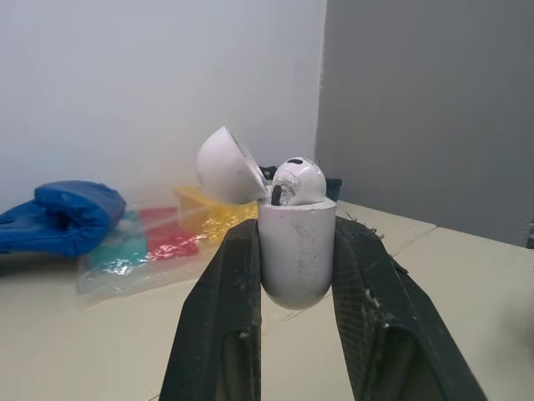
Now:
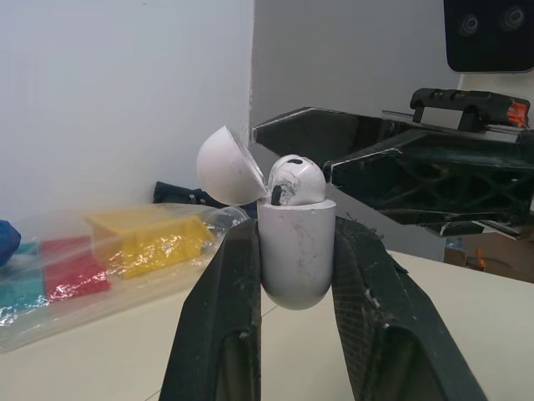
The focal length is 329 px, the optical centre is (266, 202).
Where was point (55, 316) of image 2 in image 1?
[160, 270]
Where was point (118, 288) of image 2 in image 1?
[208, 251]
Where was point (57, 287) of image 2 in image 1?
[161, 246]
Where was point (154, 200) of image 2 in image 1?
hidden
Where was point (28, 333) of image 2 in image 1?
[142, 283]
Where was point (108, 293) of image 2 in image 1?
[201, 255]
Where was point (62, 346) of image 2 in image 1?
[168, 295]
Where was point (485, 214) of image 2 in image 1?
moved
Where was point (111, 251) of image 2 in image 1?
[202, 218]
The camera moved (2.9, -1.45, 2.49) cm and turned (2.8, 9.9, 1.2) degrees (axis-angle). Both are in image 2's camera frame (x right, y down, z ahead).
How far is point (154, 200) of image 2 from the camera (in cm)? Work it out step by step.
Same point in image 1: hidden, so can't triangulate
Estimated depth ≈ 70.5 cm
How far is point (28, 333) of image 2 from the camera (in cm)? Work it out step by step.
Same point in image 1: (142, 283)
Lens distortion: small
Without the rotation = (142, 283) rotated by (-2.8, -9.9, -1.2) degrees = (72, 312)
Disparity in x = 72 − 28 = 44 px
Pixels from centre = 72 − 266 = -194 px
Depth = (focal length × move right − pixels from centre × move ahead) ÷ disparity = (329 × 2.9 − (-194) × 2.49) ÷ 44 = (954.1 − (-483.06)) ÷ 44 = 1437.16 ÷ 44 = 32.7 cm
